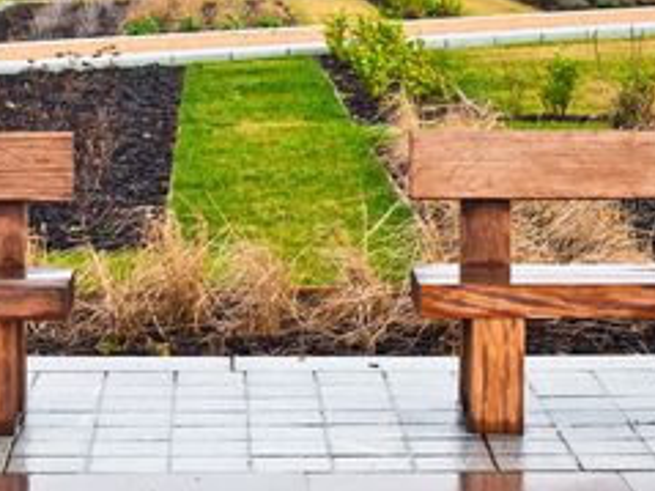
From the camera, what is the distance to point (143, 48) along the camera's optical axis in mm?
17793

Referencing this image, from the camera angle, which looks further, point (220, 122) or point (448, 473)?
point (220, 122)

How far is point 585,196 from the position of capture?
601cm

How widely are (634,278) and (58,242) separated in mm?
4279

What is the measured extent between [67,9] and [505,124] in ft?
38.4

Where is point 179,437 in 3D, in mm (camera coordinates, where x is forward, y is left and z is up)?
(6060, 456, -590)

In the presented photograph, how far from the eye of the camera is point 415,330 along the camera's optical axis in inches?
306

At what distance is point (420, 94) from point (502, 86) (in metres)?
1.30

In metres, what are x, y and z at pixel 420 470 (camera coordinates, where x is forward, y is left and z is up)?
(5.72, -0.27, -0.65)

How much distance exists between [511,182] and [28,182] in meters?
1.46

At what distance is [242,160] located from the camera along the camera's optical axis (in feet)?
39.2

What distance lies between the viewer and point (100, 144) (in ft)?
41.6

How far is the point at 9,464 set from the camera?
5.75m

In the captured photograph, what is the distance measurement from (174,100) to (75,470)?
9214 mm

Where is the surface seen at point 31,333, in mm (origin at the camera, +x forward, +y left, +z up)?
(7806, 1177, -349)

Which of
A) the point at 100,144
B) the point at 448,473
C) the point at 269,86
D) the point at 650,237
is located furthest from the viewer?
the point at 269,86

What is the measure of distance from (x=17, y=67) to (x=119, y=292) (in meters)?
8.52

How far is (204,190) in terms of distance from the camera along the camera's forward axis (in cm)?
1110

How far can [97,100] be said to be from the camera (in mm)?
14698

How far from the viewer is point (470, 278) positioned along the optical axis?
19.8 ft

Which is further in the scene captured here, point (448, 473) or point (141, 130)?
point (141, 130)

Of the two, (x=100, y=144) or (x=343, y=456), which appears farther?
(x=100, y=144)

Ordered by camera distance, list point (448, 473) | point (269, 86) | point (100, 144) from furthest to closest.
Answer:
1. point (269, 86)
2. point (100, 144)
3. point (448, 473)
